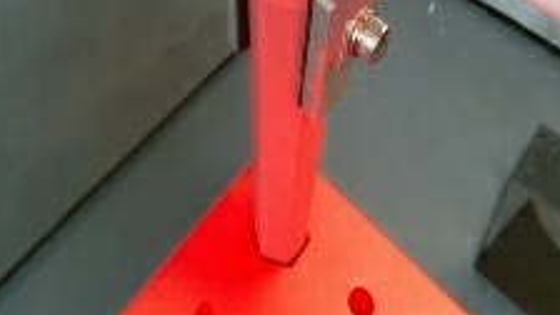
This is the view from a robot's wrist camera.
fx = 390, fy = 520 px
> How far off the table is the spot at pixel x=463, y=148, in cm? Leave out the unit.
0.0
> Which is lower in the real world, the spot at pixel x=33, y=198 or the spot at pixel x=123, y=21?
spot at pixel x=33, y=198
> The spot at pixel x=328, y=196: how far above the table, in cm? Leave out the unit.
4.9
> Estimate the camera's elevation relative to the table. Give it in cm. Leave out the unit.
27.1
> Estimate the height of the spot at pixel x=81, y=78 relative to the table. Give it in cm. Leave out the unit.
5.1
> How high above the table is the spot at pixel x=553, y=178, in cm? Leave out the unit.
1.9
